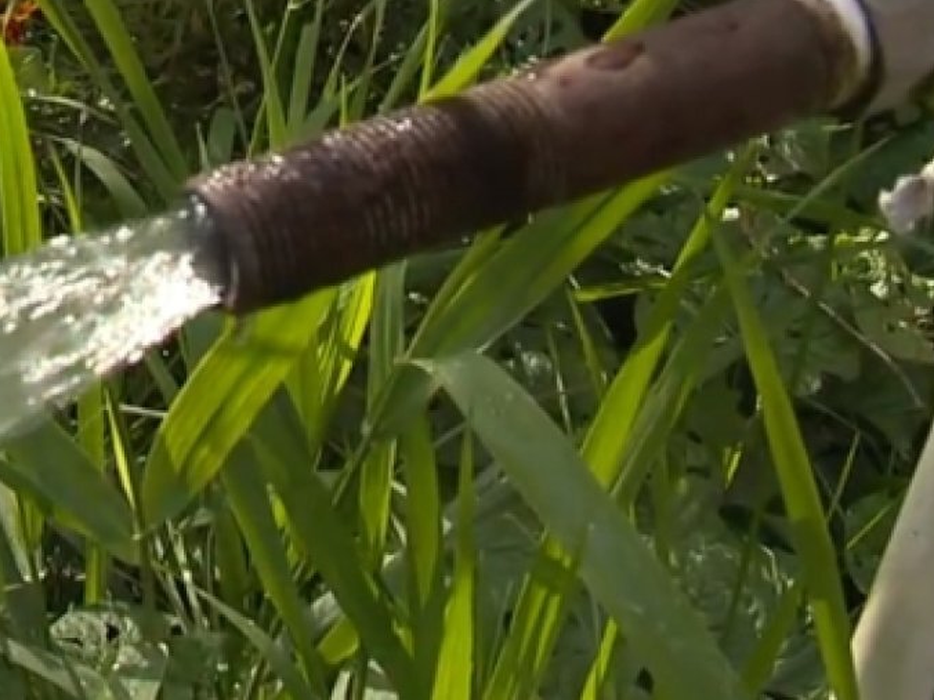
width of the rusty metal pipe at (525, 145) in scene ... 2.4 centimetres
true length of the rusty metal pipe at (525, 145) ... 12.5 centimetres
